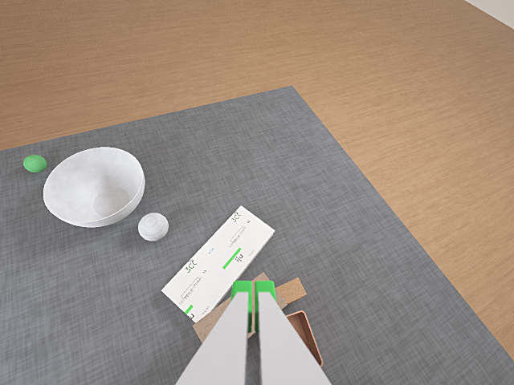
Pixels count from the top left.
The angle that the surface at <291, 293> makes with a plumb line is 90 deg.
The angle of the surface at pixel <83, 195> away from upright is 48 deg.
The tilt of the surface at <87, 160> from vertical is 13 deg.
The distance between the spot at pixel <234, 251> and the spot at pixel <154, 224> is 164mm.
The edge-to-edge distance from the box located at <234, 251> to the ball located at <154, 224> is 74mm.
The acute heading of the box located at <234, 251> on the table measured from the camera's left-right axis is 53 deg.
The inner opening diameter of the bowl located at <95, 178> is 171mm.
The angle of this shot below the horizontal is 58 deg.
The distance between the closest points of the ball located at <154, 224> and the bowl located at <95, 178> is 23mm.
